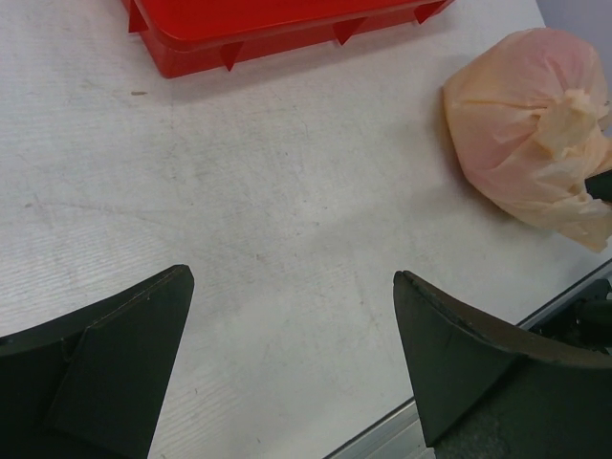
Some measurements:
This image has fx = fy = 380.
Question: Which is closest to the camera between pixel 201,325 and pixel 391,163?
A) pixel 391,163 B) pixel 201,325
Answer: B

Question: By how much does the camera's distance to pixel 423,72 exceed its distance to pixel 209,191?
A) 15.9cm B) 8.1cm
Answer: A

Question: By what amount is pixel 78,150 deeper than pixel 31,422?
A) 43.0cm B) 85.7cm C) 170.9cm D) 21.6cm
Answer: D

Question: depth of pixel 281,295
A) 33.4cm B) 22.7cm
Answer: A

